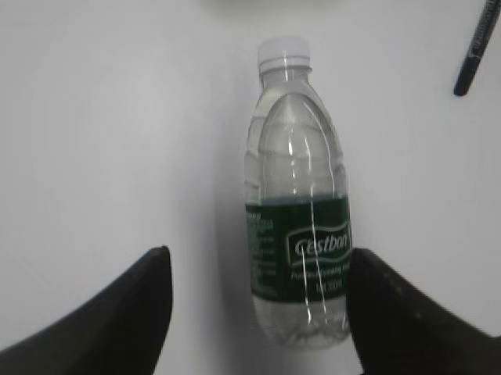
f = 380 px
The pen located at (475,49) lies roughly 239 millimetres from the fingertips.
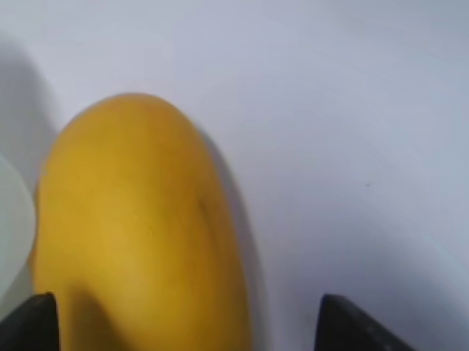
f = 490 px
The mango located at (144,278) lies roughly 17 millimetres from the fingertips.
